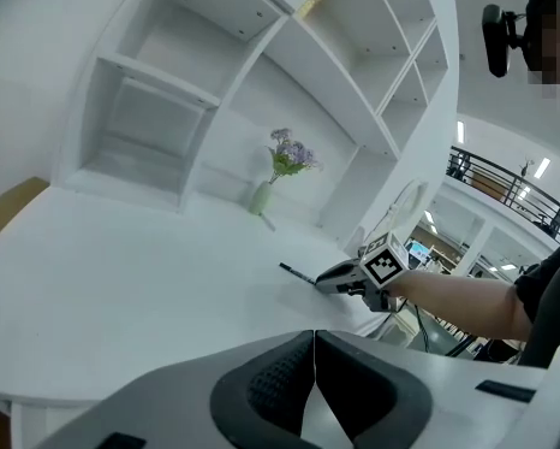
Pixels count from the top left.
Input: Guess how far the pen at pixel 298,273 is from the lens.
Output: 429 millimetres
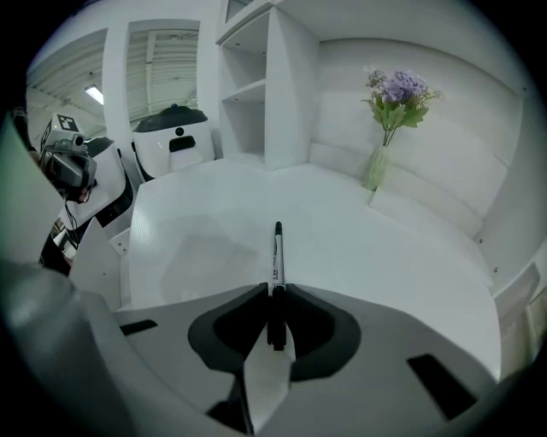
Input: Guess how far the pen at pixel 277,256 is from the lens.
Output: 149 millimetres
